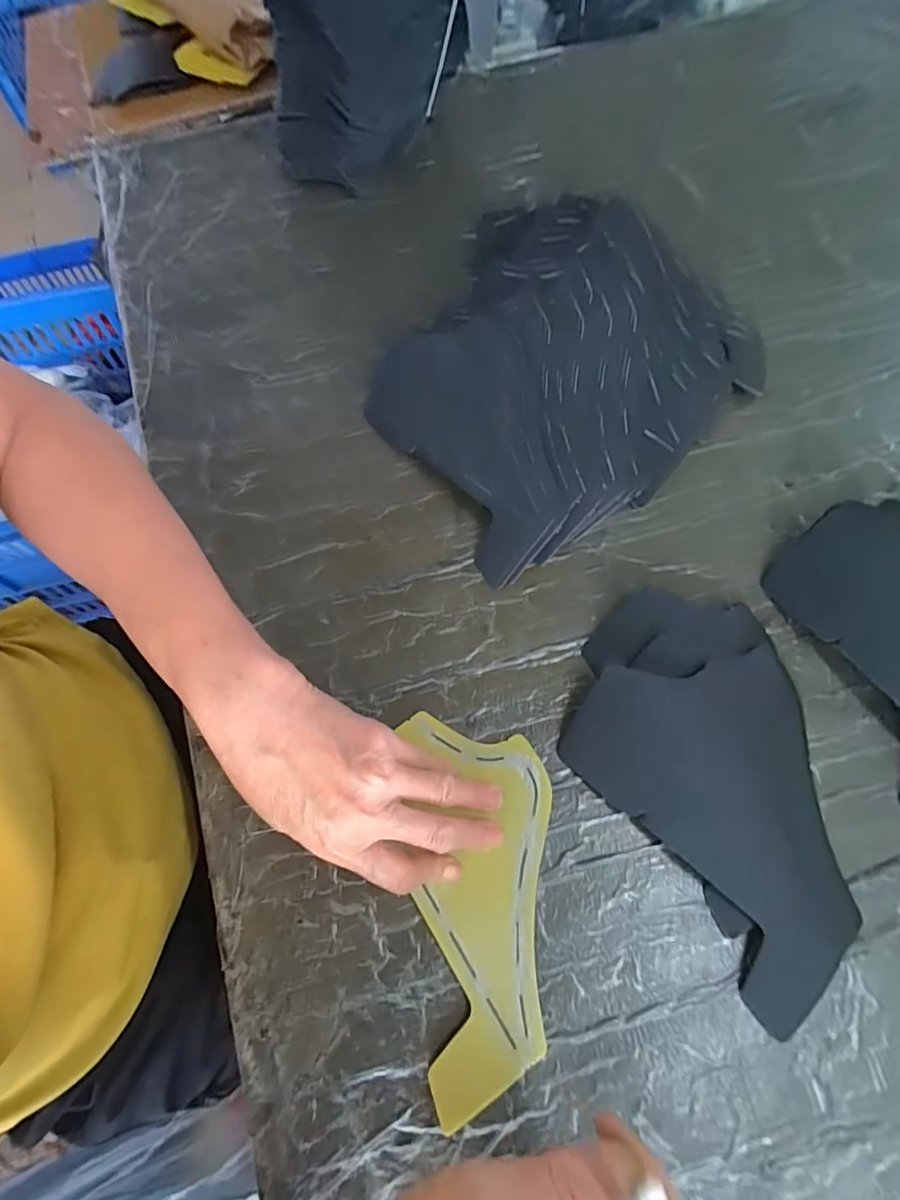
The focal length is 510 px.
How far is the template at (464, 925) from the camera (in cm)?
28.2
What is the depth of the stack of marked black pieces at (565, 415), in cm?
38.5
